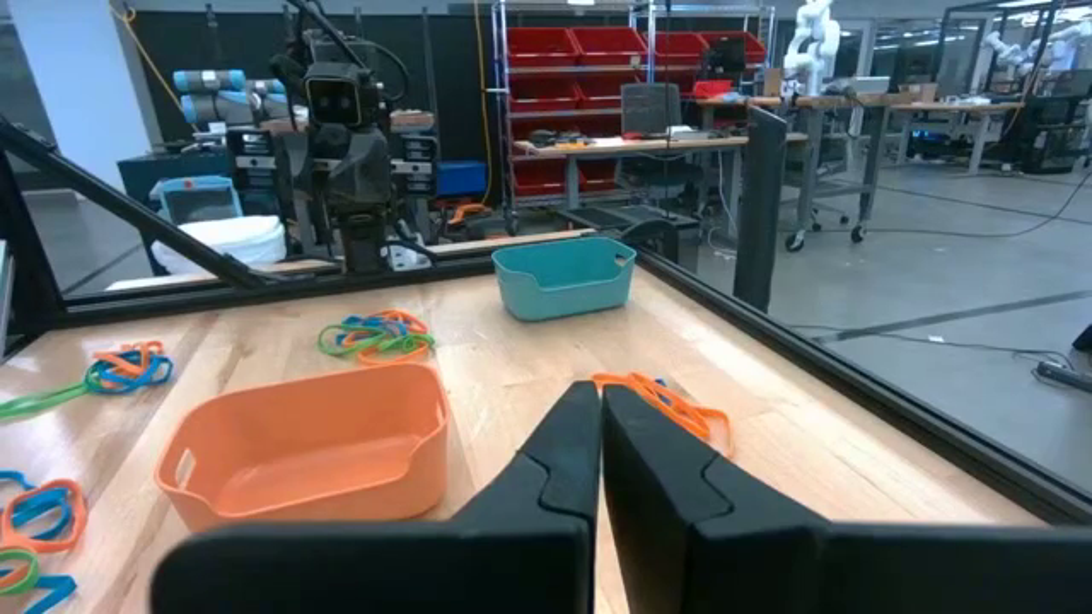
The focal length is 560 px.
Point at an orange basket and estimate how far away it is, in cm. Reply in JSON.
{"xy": [307, 447], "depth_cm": 38.1}
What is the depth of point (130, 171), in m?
2.704
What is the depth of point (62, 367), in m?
0.535
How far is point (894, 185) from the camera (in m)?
5.036
